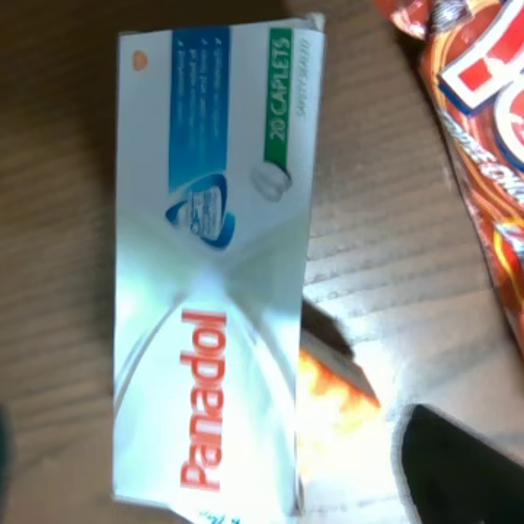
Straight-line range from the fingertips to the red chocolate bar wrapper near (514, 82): 4 in.
